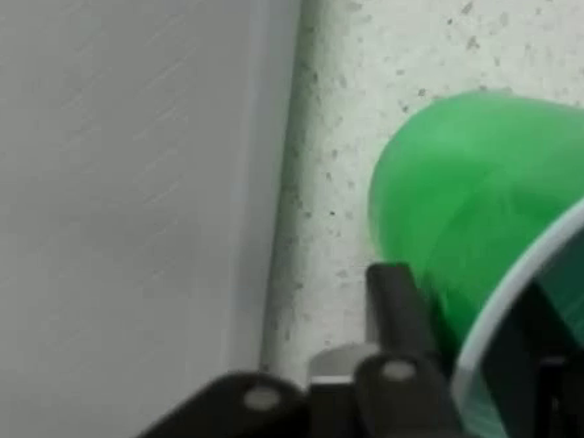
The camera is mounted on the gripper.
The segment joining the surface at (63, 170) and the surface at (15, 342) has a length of 52mm.
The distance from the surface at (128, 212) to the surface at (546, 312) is 134mm.
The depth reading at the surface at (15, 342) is 265mm.
